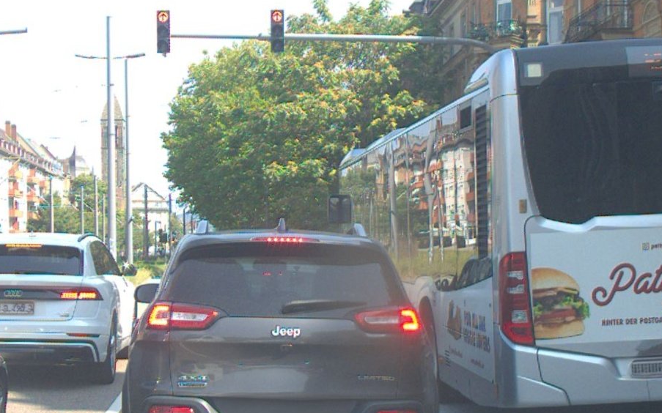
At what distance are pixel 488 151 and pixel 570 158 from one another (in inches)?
34.9

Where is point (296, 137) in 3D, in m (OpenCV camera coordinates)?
(-2.05, -3.89, 70.13)

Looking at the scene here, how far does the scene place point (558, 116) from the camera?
8.97 m

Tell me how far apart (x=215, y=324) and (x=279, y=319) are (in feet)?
1.15

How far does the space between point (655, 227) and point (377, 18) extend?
5984cm

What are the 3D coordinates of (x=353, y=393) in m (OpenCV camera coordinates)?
(0.12, 0.96, 6.34)

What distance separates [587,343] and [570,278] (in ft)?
1.58

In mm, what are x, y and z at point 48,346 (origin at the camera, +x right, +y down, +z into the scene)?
(-3014, 1429, 12435)

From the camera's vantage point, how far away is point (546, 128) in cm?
892

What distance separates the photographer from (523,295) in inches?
353

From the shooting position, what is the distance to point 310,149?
6526cm

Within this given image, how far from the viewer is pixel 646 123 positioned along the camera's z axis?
900 centimetres

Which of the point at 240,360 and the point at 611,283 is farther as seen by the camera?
the point at 611,283

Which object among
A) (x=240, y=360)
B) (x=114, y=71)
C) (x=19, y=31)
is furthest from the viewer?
(x=114, y=71)

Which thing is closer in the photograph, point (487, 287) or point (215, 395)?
point (215, 395)

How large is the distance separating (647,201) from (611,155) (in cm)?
45

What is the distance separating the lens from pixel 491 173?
30.8 feet

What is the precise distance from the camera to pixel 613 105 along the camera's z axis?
8983 mm

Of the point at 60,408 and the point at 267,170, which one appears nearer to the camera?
the point at 60,408

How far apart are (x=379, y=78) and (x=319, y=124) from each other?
4533 millimetres

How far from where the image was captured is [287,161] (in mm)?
66460

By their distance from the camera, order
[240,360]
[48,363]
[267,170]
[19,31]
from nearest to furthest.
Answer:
[240,360] → [48,363] → [19,31] → [267,170]

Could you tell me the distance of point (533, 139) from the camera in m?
8.95
